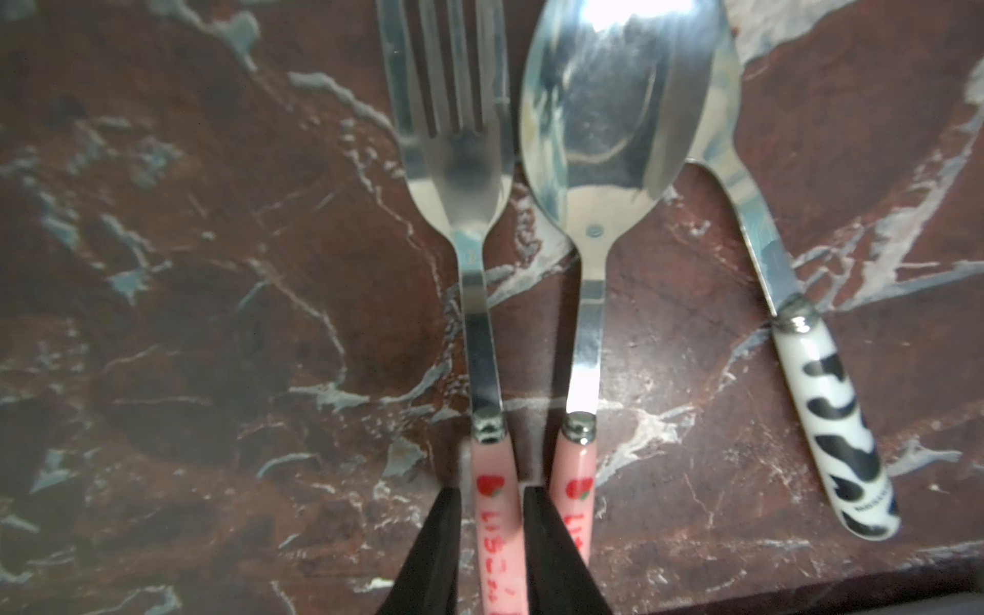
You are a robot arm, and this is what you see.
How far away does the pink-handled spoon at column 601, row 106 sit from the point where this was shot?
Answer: About 67 mm.
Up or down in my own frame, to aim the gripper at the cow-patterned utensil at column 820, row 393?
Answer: To aim directly at the cow-patterned utensil at column 820, row 393, the end effector must shift, in its own frame, up.
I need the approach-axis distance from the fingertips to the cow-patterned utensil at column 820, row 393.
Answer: Something like 6 mm.
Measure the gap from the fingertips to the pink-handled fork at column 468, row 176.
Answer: roughly 80 mm
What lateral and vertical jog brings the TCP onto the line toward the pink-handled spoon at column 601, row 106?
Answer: Roughly 21 mm to the right and 90 mm up.
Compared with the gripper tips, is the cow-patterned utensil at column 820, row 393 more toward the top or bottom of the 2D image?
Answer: The cow-patterned utensil at column 820, row 393 is nearer the top of the 2D image than the gripper tips.
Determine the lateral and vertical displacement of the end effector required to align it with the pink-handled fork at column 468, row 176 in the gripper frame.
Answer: To center the pink-handled fork at column 468, row 176 on the tool axis, the gripper moves 5 mm to the left and 78 mm up.
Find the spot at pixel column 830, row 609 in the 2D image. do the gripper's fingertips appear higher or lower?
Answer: In the 2D image, the gripper's fingertips appear higher than the spot at pixel column 830, row 609.
